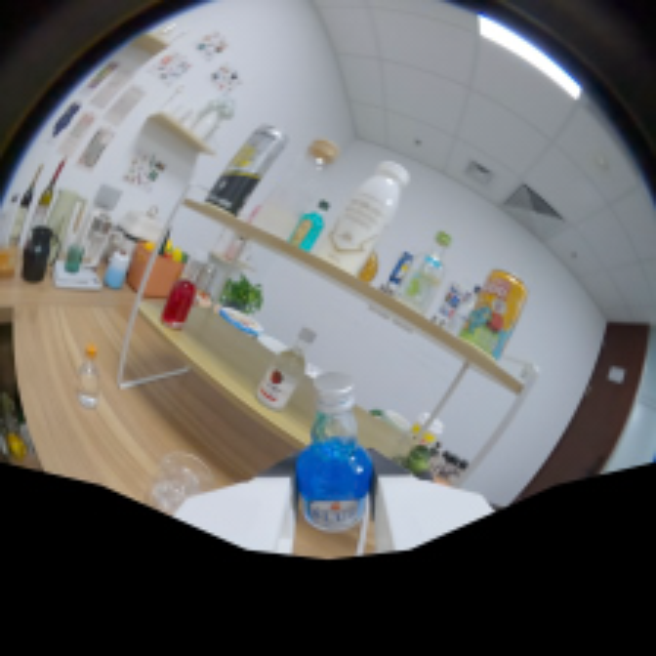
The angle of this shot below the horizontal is 8°.
